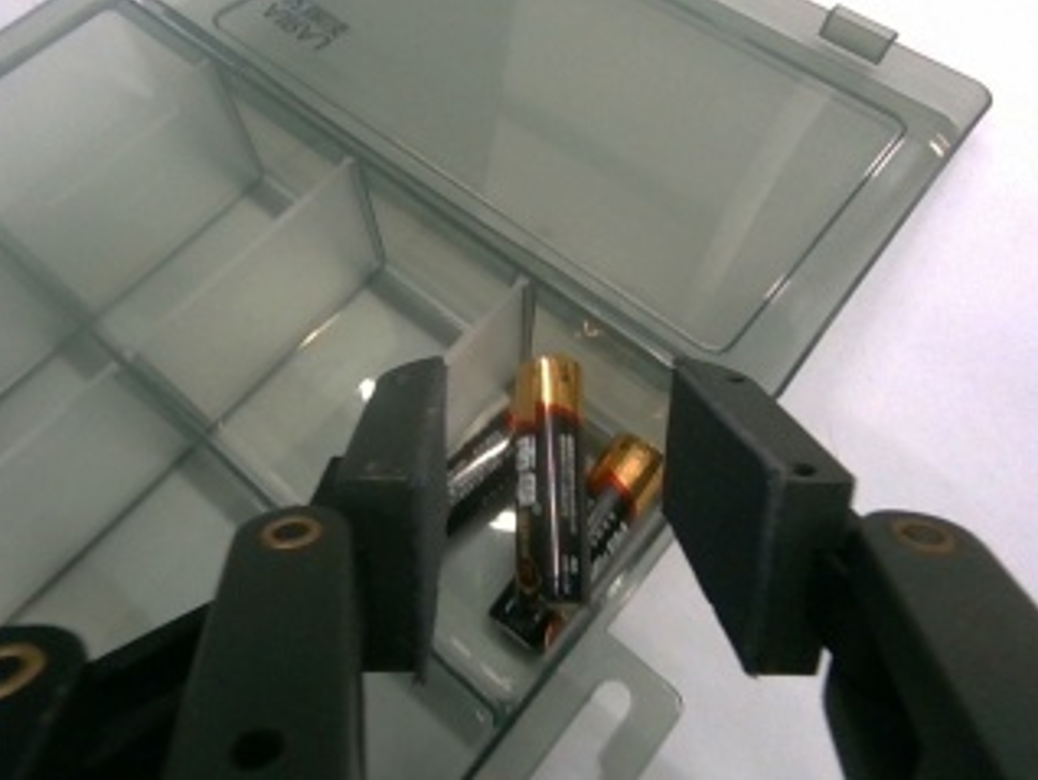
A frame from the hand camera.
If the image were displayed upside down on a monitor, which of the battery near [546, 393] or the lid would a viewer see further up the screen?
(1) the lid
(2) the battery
2
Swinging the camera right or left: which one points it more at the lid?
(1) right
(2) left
1
